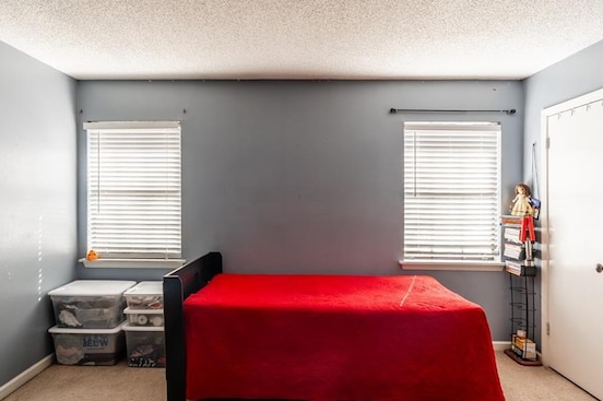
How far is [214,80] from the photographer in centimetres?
352

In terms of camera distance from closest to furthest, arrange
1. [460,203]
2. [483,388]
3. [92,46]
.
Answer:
[483,388]
[92,46]
[460,203]

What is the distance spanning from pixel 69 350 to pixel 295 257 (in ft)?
7.05

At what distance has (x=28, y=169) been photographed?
9.48 feet

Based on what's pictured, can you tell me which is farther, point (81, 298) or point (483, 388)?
point (81, 298)

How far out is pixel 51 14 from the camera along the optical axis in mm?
2319

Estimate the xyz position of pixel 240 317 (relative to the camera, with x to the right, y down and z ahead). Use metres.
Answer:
(-0.39, 0.75, 2.27)

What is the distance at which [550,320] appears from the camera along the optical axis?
3030mm

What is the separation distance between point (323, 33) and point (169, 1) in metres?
1.02

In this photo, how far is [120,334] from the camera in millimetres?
3214

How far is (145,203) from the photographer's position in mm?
3523

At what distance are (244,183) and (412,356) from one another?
214 centimetres

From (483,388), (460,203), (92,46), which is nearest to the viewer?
(483,388)

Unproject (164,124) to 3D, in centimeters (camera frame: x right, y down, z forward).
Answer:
(-134, -74, 349)

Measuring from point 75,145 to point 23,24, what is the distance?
131 centimetres

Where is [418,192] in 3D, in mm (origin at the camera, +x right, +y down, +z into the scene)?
(1143, -72, 3457)

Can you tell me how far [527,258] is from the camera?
3.15 metres

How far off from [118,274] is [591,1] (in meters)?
4.23

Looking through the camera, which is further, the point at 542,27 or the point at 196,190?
the point at 196,190

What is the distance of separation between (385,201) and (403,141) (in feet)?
1.99

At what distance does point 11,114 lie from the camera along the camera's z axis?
2727mm

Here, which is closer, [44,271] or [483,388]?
[483,388]

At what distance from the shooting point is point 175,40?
2688mm
